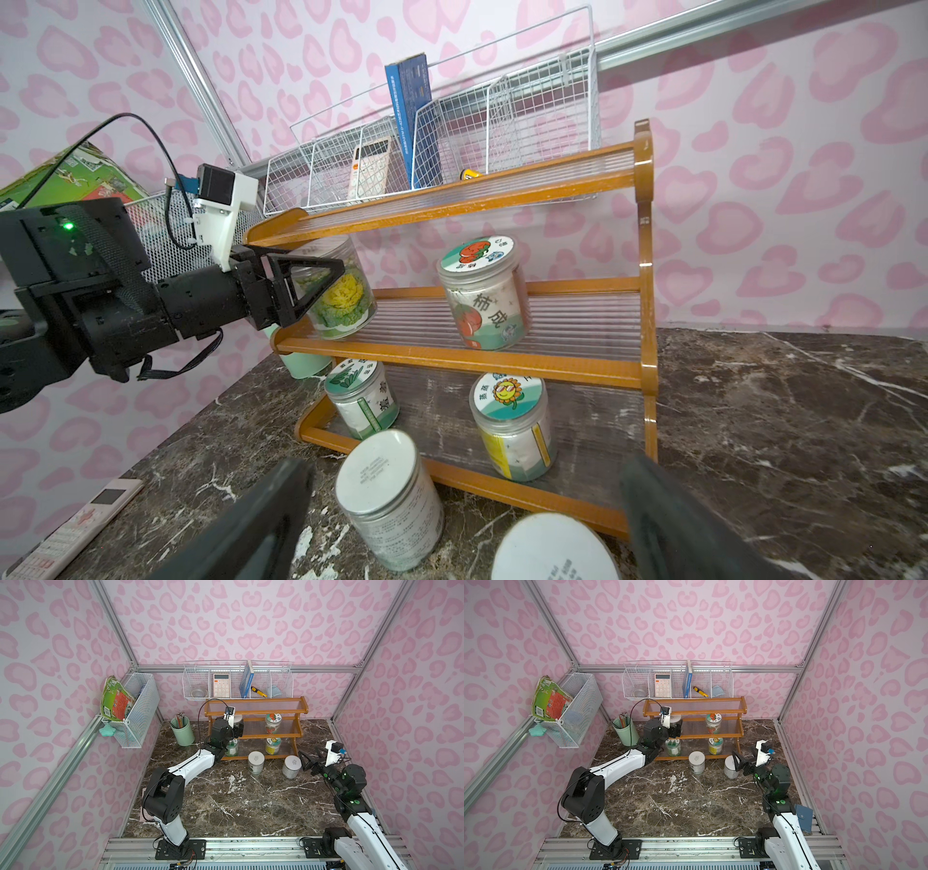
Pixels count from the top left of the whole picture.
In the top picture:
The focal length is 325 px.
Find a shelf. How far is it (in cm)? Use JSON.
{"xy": [643, 252], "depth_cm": 30.5}
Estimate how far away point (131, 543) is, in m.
0.459
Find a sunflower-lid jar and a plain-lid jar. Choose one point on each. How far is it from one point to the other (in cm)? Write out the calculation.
Sunflower-lid jar: pixel (511, 426), depth ≈ 32.3 cm
Plain-lid jar: pixel (552, 552), depth ≈ 22.6 cm
Gap across the image ≈ 4.6 cm
Depth gap = 32.3 - 22.6 = 9.7 cm
Distance = sqrt(gap across the image^2 + depth gap^2) = sqrt(4.6^2 + 9.7^2) = 10.7 cm
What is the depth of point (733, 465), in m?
0.329
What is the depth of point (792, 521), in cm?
28.1
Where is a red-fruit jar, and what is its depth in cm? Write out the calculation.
Location: (481, 295)
Opposite edges: (449, 303), (525, 286)
Apparent size = sqrt((525 - 449)^2 + (303 - 286)^2) = 78 px
Real size ≈ 7.7 cm
Distance = focal length * real size / apparent size = 325 * 7.7 / 78 = 32.1 cm
